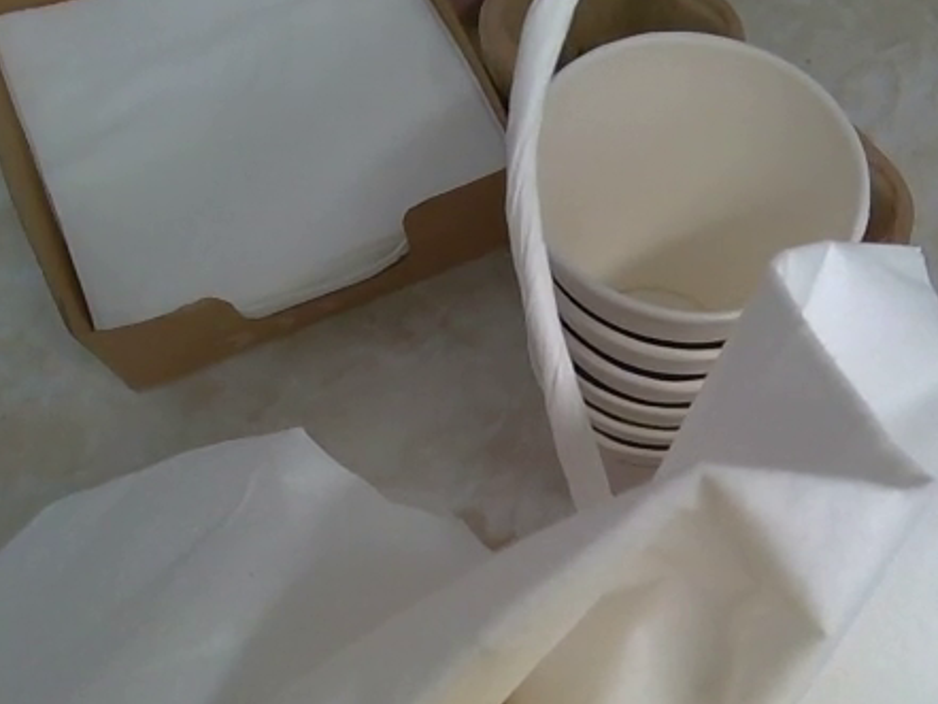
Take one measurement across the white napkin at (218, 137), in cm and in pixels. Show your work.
Actual span ~ 19.2 cm
Edges: (51, 193), (459, 57)
Span in pixels = sqrt((459 - 51)**2 + (193 - 57)**2) = 430 px
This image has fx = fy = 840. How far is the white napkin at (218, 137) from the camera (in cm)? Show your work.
Distance from the camera = focal length * actual span / span in pixels = 840 * 19.2 / 430 = 37.5 cm
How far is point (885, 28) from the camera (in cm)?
46.4
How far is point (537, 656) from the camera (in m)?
0.070
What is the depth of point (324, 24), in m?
0.398
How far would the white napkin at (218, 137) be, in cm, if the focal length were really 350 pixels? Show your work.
Distance from the camera = focal length * actual span / span in pixels = 350 * 19.2 / 430 = 15.6 cm
